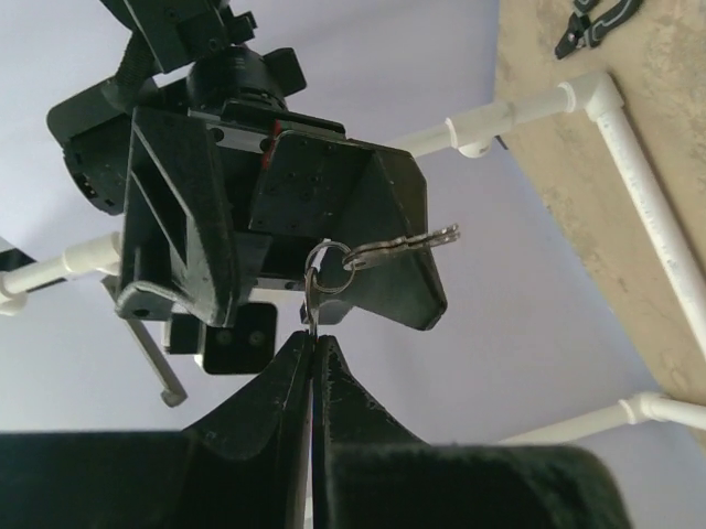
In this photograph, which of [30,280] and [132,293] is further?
[30,280]

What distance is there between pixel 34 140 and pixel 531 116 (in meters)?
0.70

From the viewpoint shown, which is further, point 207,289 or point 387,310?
point 387,310

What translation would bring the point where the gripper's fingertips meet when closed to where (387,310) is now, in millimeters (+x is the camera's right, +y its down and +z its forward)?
(24, -10, 16)

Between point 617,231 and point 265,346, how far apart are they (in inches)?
19.92

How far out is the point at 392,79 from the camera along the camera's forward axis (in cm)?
77.9

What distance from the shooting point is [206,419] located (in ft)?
0.26

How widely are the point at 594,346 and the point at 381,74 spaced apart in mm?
529

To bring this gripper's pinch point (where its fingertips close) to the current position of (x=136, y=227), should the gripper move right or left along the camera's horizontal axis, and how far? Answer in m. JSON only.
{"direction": "left", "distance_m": 0.071}

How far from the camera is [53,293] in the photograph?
92.1 cm

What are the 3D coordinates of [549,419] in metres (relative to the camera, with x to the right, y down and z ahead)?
(0.271, 0.214, 0.655)

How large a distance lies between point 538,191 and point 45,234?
875 mm

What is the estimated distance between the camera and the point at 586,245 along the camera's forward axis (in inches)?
27.09

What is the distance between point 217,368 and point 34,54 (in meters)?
0.60

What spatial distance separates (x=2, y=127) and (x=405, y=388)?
710 millimetres

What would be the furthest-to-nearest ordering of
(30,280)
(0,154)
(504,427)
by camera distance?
(0,154) > (504,427) > (30,280)

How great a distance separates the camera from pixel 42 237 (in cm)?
85.4

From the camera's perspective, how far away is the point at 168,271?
0.588 feet

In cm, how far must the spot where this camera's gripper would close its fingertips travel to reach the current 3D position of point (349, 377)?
4.4

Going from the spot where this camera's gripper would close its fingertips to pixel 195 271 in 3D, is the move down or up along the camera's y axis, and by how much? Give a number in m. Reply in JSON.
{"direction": "up", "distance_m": 0.023}

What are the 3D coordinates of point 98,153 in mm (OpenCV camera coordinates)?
(-133, -58, 244)

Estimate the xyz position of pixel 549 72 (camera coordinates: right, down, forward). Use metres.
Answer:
(0.255, -0.250, 0.620)

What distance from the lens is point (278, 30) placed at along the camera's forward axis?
26.25 inches

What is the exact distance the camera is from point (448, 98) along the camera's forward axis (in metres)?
0.84

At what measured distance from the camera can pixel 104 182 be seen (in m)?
0.25

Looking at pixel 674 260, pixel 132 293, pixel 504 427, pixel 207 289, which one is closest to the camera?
pixel 207 289

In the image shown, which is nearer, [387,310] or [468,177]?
[387,310]
